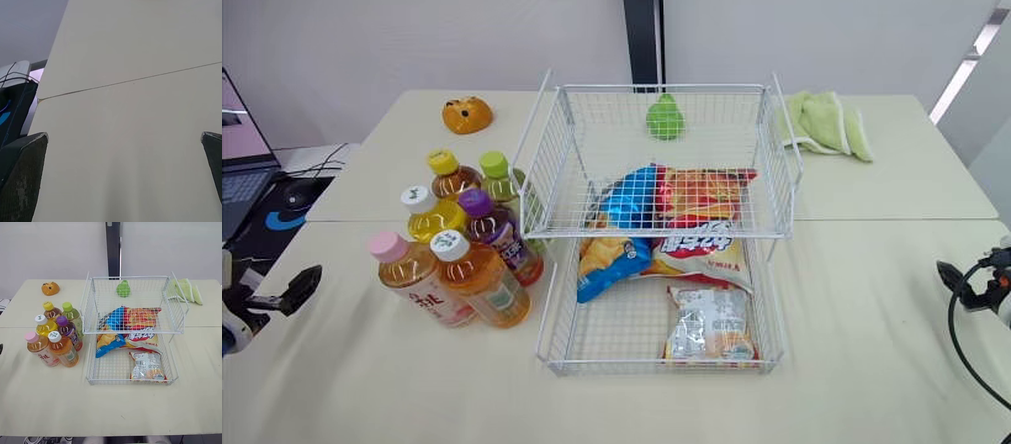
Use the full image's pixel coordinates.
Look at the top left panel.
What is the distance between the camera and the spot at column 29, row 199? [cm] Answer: 7.4 cm
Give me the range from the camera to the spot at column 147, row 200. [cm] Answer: 17.3 cm
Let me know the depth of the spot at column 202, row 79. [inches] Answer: 10.4 in
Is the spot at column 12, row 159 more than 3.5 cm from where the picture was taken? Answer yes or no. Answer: Yes
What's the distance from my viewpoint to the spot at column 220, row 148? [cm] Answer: 8.6 cm
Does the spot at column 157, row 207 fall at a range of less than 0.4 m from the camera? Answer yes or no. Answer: Yes
